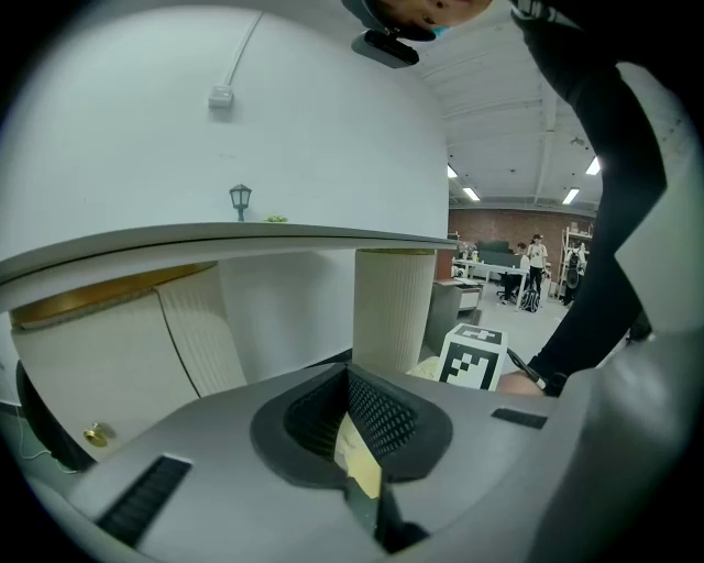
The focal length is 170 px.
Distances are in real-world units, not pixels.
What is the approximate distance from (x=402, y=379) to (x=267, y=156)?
0.756m

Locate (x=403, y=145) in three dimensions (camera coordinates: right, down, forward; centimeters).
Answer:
(35.8, -91.9, 90.1)

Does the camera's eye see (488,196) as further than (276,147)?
Yes

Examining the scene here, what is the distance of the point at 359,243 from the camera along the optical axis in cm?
22.1

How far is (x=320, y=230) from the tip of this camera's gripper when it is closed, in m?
0.124

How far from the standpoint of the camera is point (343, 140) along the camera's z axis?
0.662 metres

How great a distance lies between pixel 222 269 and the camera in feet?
1.679

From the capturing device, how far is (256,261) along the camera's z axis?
58.3cm

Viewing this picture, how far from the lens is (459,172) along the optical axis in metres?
2.854

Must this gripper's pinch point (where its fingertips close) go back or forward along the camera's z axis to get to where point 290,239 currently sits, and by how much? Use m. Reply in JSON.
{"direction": "forward", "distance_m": 0.037}

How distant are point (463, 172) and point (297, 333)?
14.227 ft

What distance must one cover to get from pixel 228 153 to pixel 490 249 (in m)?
3.614

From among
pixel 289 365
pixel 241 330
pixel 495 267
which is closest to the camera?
pixel 241 330

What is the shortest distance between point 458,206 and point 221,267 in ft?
19.180

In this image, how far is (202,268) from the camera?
0.192m

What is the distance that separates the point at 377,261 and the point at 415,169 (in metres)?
1.005

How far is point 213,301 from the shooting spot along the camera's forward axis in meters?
0.212

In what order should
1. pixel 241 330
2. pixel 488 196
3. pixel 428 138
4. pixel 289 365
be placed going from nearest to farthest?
pixel 241 330
pixel 289 365
pixel 428 138
pixel 488 196

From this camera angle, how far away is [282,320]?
0.686m

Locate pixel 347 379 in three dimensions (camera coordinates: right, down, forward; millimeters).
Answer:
(-2, 63, 98)

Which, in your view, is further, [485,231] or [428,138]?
[485,231]

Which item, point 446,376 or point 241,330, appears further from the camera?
point 241,330

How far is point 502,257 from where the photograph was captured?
2300mm

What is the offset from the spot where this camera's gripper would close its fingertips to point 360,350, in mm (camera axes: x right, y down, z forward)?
(31, 202, 486)

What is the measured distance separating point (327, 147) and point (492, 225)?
5353 mm

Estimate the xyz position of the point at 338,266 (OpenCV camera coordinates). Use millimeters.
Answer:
(-57, -77, 810)

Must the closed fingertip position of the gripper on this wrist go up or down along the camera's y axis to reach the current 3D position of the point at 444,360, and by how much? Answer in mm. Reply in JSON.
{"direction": "down", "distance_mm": 29}
